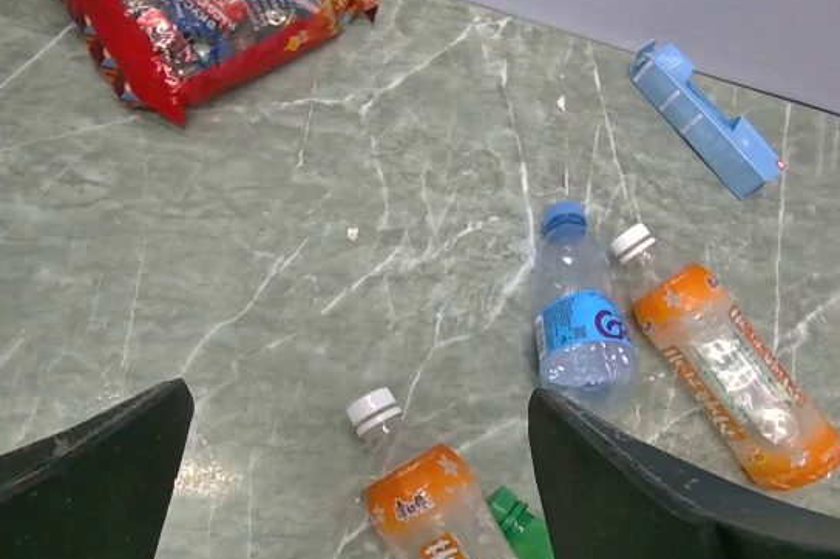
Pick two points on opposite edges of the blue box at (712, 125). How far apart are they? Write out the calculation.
True size ~ 16.9 cm
Endpoints: (642, 48), (764, 183)
Size in pixels = sqrt((764 - 642)**2 + (183 - 48)**2) = 182 px
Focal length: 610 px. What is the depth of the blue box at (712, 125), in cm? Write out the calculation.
Distance = focal length * true size / size in pixels = 610 * 16.9 / 182 = 56.6 cm
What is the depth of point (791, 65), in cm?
61.6
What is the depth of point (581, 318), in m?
0.393
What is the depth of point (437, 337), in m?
0.435
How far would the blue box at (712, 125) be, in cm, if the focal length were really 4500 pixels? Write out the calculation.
Distance = focal length * true size / size in pixels = 4500 * 16.9 / 182 = 417.9 cm
